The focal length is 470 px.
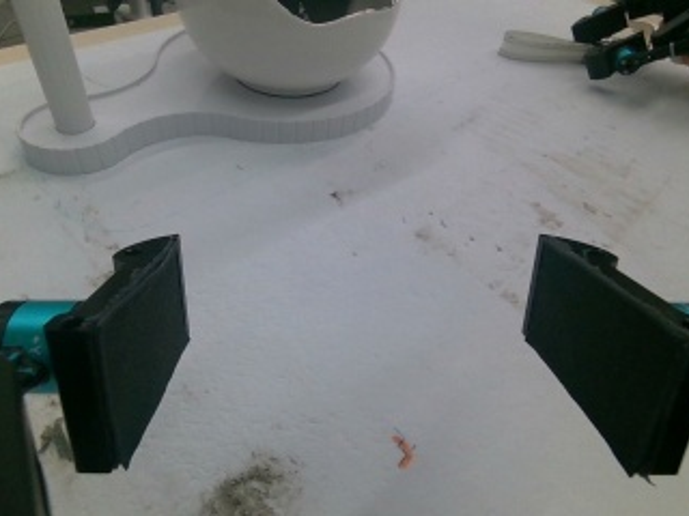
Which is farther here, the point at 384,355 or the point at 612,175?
the point at 612,175

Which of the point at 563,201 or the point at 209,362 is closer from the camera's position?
the point at 209,362

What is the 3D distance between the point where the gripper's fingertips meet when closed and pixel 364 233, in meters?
0.123

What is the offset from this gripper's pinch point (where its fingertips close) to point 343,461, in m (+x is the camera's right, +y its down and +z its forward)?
(-0.003, 0.061, 0.042)

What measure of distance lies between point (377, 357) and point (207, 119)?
17.5cm

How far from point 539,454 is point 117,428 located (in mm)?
147

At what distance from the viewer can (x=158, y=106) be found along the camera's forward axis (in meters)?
0.266

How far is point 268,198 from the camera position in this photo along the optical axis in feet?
0.794

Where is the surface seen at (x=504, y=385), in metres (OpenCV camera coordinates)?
(0.061, 0.049, 0.183)

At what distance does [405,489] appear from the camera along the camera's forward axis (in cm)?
15.1

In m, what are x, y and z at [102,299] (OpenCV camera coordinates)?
(-0.039, 0.007, 0.072)

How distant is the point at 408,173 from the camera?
274 mm

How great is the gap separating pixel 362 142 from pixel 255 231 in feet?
0.341

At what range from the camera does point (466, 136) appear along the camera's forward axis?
0.312 m

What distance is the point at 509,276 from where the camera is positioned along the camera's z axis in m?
0.226

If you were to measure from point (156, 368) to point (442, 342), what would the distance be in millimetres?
133

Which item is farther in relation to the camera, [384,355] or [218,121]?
[218,121]

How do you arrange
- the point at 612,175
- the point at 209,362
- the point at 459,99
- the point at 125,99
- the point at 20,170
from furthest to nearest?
the point at 459,99 > the point at 612,175 > the point at 125,99 > the point at 20,170 > the point at 209,362

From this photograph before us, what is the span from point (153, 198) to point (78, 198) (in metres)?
0.037

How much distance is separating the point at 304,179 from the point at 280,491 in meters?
0.162

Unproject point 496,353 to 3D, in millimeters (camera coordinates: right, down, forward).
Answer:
(61, 39, 194)

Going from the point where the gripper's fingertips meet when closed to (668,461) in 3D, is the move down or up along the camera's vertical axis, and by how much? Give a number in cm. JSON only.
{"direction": "down", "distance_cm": 2.5}

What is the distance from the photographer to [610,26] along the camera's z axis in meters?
0.424

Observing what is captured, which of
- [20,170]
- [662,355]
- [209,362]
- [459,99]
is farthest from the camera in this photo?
[459,99]

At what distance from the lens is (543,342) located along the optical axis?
10.4 cm

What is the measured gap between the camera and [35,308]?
0.075 meters

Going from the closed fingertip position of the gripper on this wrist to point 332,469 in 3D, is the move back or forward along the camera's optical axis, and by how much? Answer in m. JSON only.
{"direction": "forward", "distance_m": 0.039}
